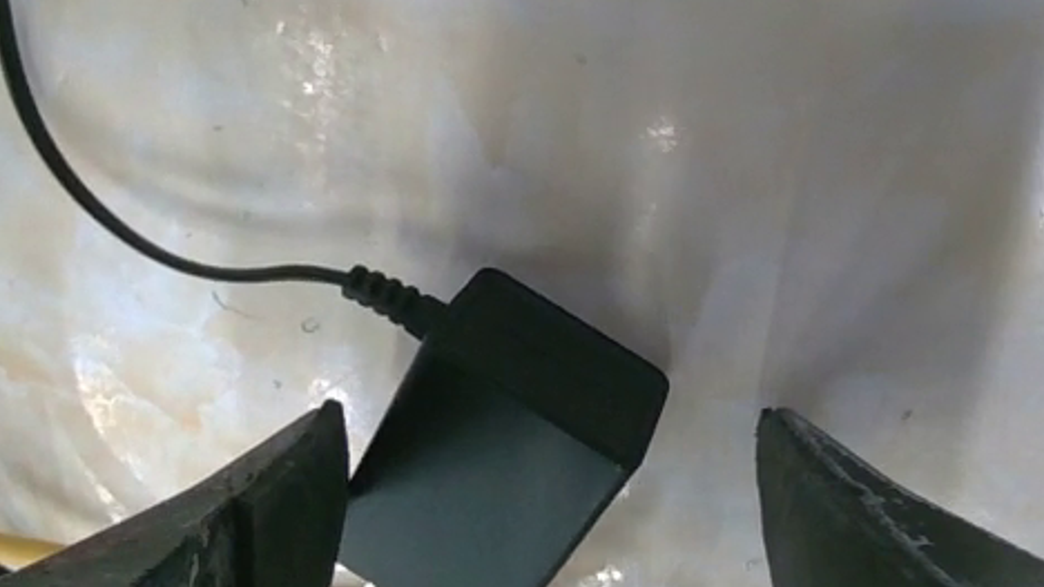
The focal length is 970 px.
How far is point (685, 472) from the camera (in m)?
0.160
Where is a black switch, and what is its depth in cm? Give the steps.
Pixel: (514, 438)
Opposite edges: (392, 400), (593, 525)
Size in the image = sqrt((593 - 392)^2 + (525 - 400)^2) = 237 px
True size ≈ 3.3 cm
Depth = focal length * true size / size in the image = 970 * 3.3 / 237 = 13.5 cm
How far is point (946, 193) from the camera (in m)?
0.128
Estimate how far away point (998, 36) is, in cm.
11.7
